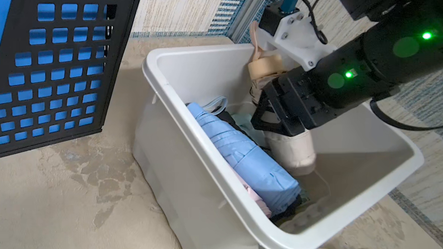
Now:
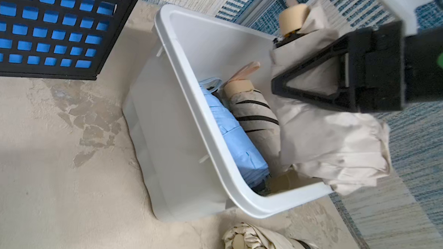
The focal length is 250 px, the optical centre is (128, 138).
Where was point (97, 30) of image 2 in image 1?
[91, 89]
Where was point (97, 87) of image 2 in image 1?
[105, 138]
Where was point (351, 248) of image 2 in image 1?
[422, 241]
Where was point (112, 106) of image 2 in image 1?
[122, 153]
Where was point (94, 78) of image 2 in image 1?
[99, 130]
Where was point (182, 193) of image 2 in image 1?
[209, 237]
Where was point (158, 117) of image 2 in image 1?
[168, 161]
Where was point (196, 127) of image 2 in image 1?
[207, 170]
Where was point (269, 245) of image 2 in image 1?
out of view
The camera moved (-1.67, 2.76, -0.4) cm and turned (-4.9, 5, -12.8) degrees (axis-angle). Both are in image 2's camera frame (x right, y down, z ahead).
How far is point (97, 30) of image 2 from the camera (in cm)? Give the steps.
Match in image 1: (91, 89)
Lens distortion: small, but non-square pixels can throw off triangulation
Depth ~ 29.4 cm
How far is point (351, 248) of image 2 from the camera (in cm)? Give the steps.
Match in image 1: (422, 241)
Lens distortion: small, but non-square pixels can throw off triangulation
Depth ~ 47.5 cm
